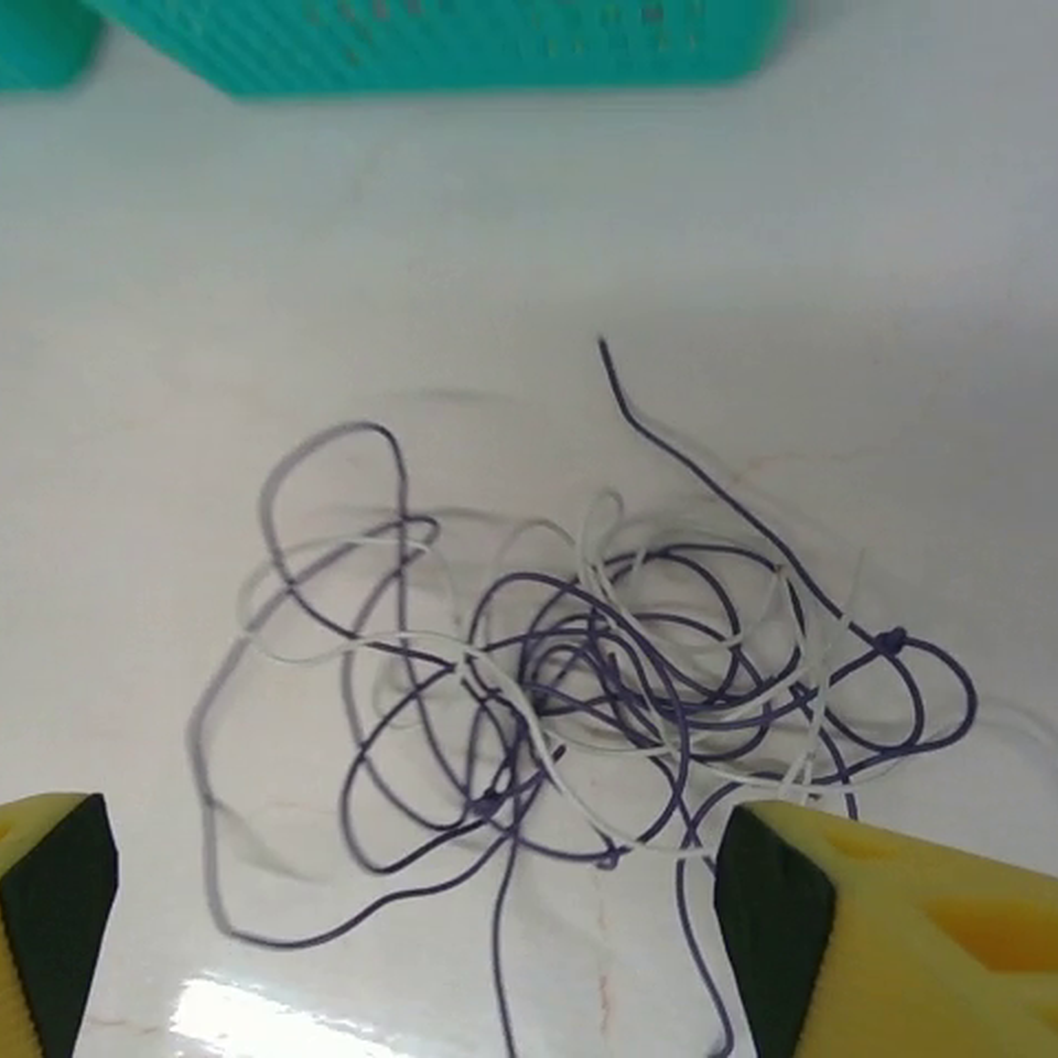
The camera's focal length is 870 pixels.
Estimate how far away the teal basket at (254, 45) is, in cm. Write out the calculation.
Real size ≈ 18.7 cm
Edge pixels: (162, 48), (768, 48)
Size in the image = 768 − 162 = 606 px
Depth = focal length × real size ÷ size in the image = 870 × 18.7 ÷ 606 = 26.8 cm
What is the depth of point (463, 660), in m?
0.249
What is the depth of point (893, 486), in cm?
22.2
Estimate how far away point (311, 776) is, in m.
0.257
